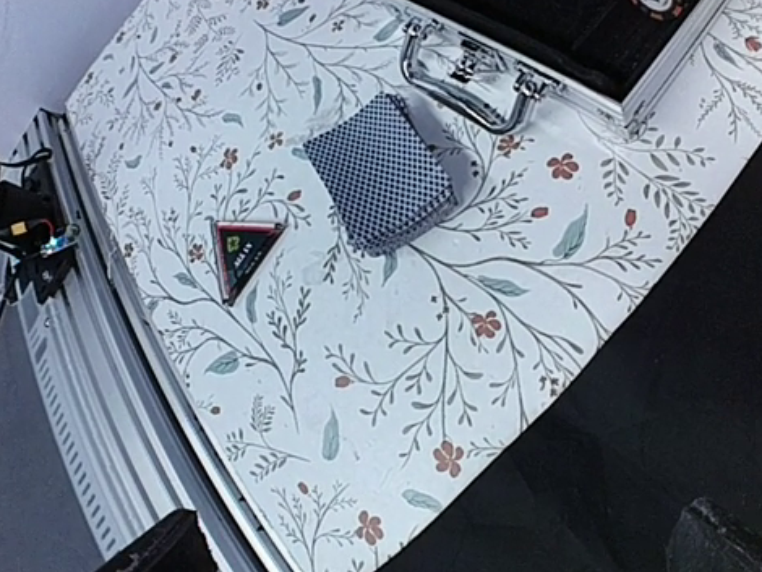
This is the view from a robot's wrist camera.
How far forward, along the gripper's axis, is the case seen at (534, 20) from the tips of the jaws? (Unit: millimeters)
The forward offset of the case seen at (534, 20) from the gripper's fingertips along the tool axis is 296 millimeters.
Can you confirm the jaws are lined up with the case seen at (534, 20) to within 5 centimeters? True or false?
False
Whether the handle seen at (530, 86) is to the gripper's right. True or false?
True
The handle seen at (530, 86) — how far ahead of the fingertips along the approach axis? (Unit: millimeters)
The along-axis distance from the fingertips to the handle seen at (530, 86) works out to 237 millimeters.
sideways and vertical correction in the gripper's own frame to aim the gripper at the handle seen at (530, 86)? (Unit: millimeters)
The in-plane displacement from the gripper axis to the handle seen at (530, 86) amounts to 52 millimeters right and 51 millimeters up.
